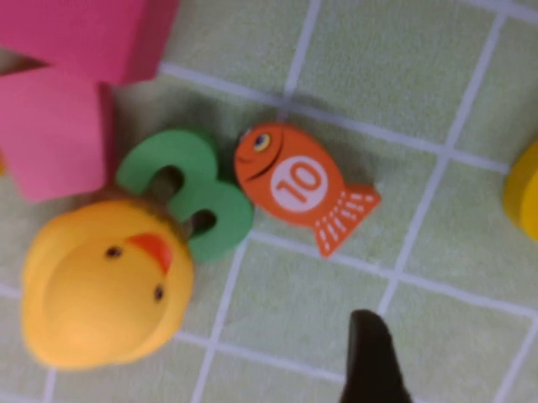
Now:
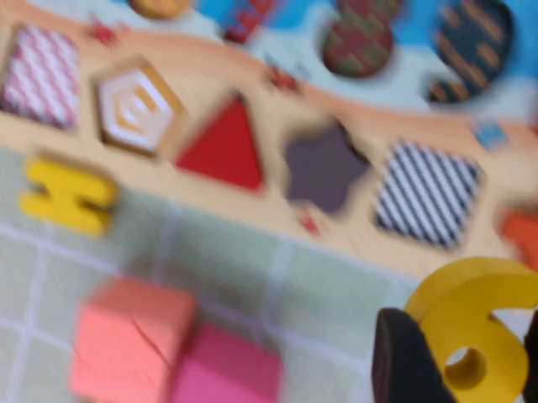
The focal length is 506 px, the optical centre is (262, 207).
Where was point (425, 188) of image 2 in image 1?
out of view
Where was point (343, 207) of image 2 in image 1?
out of view
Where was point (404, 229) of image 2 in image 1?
out of view
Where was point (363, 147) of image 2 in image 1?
out of view
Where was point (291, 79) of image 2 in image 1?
out of view
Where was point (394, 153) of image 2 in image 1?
out of view
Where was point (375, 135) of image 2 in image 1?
out of view
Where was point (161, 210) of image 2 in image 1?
out of view
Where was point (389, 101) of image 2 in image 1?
out of view
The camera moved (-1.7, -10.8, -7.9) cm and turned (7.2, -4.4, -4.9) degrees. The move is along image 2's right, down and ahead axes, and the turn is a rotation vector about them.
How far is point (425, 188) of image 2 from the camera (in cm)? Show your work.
In image 1: out of view, so can't triangulate
Estimated depth ≈ 20.0 cm
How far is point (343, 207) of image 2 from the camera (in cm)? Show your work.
In image 1: out of view, so can't triangulate
Estimated depth ≈ 20.3 cm
